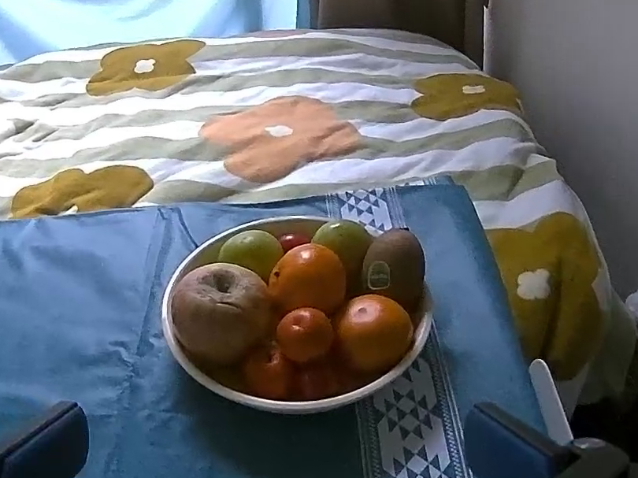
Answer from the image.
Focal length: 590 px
Does the brown apple measure wider than 10 centimeters? Return a boolean. -> False
Where the brown apple is the reference, is the blue cloth at <76, 320> right or left of it in the photo? -> Left.
Compared with the brown apple, which side is the kiwi on in the image, left or right? -> Right.
